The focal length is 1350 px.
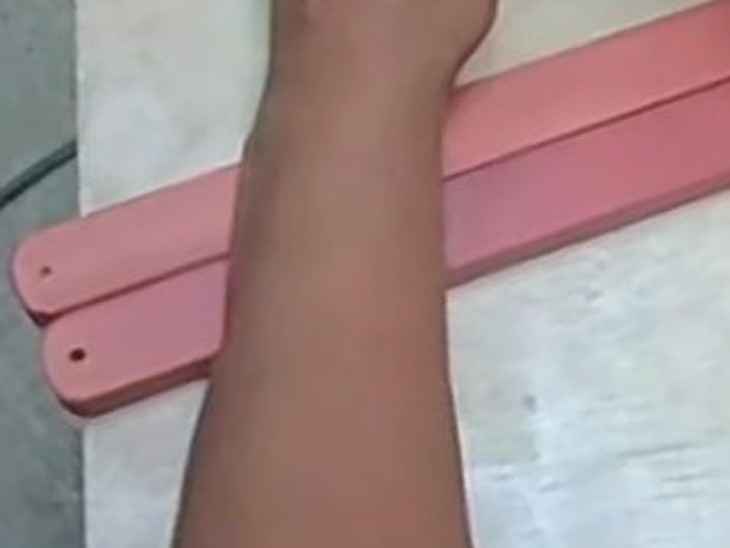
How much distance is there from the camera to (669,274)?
0.38 metres

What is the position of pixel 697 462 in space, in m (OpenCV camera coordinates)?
(0.087, 0.049, 0.365)

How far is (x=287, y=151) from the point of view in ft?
1.11

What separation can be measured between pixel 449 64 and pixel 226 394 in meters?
0.11

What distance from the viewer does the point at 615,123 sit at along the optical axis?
387 millimetres

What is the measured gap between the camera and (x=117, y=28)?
1.326 ft

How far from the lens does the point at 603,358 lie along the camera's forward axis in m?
0.37

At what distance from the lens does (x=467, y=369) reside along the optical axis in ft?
1.22

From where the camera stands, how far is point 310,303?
0.29 m

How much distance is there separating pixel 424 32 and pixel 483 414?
10.3cm

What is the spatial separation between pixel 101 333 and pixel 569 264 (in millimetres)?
132

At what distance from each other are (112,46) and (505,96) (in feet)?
0.39

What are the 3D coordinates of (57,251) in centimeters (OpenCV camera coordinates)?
(-8.4, -0.6, 36.6)

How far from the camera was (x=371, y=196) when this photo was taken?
313 mm

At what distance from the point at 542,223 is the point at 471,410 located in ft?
0.18

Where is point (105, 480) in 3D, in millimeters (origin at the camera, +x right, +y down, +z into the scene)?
(-69, 55, 357)

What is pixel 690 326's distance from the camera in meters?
0.38

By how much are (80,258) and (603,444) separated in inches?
5.88
